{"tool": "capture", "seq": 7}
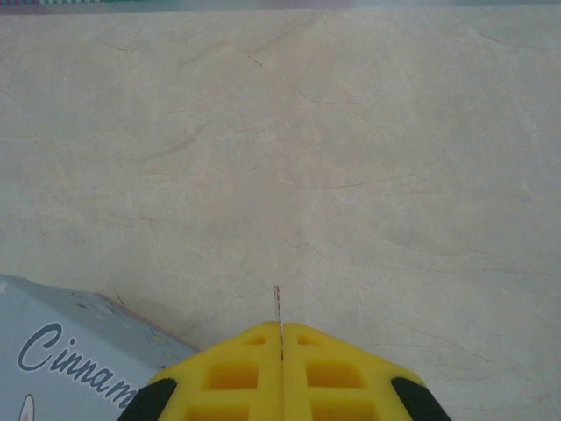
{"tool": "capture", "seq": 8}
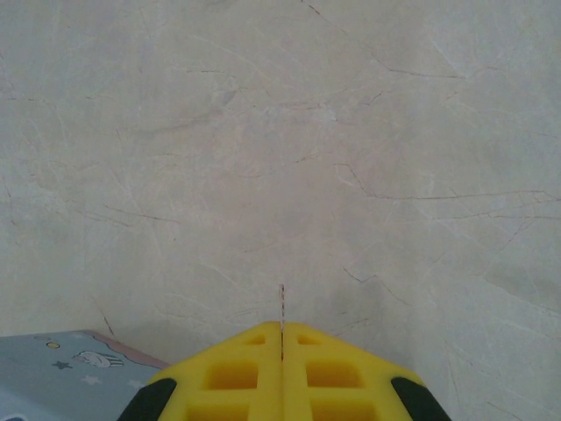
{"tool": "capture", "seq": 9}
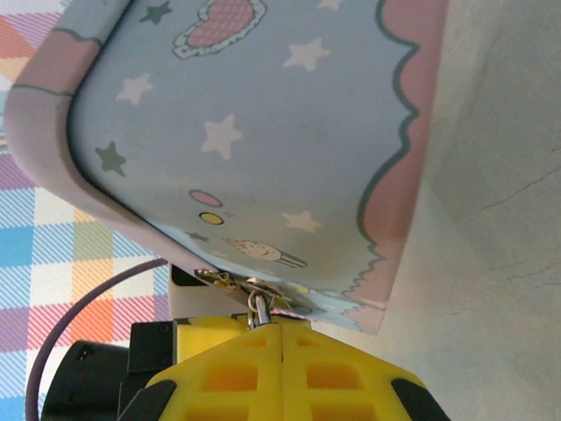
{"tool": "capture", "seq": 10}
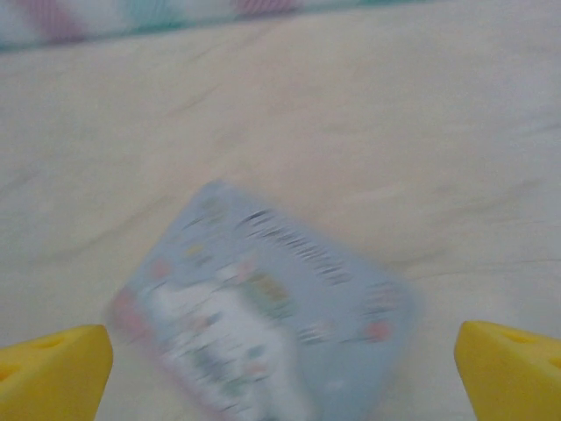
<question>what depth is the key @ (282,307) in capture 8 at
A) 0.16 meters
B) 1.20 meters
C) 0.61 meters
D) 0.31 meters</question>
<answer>A) 0.16 meters</answer>
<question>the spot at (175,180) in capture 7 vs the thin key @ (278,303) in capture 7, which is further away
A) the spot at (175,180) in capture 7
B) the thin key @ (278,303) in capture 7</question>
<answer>A) the spot at (175,180) in capture 7</answer>
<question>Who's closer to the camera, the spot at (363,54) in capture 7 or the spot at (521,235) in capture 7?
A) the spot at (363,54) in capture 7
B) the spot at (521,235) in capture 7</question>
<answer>B) the spot at (521,235) in capture 7</answer>
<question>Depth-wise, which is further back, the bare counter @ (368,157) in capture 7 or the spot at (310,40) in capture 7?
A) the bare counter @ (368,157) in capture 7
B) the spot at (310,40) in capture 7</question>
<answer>B) the spot at (310,40) in capture 7</answer>
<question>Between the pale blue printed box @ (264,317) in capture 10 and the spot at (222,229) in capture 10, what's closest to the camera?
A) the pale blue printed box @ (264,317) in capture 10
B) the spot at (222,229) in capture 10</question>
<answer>A) the pale blue printed box @ (264,317) in capture 10</answer>
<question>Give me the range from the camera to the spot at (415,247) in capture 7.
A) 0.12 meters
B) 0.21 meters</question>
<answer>B) 0.21 meters</answer>
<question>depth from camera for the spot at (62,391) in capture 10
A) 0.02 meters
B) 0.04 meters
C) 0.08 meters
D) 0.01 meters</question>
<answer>C) 0.08 meters</answer>
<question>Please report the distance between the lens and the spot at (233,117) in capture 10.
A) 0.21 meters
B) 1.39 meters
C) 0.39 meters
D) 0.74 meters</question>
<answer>C) 0.39 meters</answer>
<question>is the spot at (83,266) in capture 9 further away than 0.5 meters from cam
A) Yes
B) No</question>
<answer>A) Yes</answer>
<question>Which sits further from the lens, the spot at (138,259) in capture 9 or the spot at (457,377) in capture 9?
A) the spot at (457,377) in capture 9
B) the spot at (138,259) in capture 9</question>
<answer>B) the spot at (138,259) in capture 9</answer>
